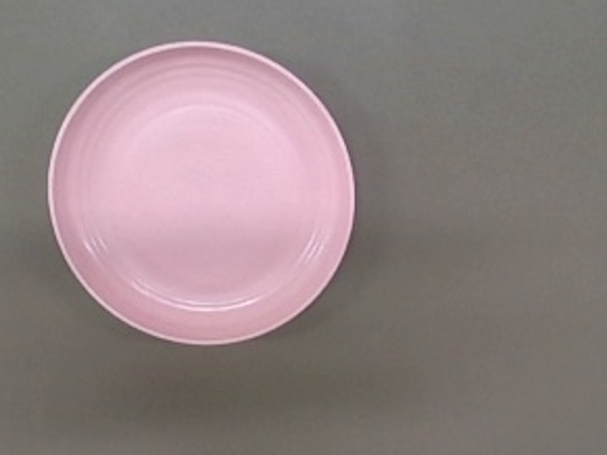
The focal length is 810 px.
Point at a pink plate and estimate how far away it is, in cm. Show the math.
Pixel: (203, 190)
Edge pixels: (49, 194), (355, 194)
Size in the image = 355 - 49 = 306 px
Real size ≈ 20.0 cm
Depth = focal length * real size / size in the image = 810 * 20.0 / 306 = 52.9 cm
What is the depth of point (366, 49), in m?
0.519
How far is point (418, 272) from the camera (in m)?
0.575
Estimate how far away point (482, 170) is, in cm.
55.0
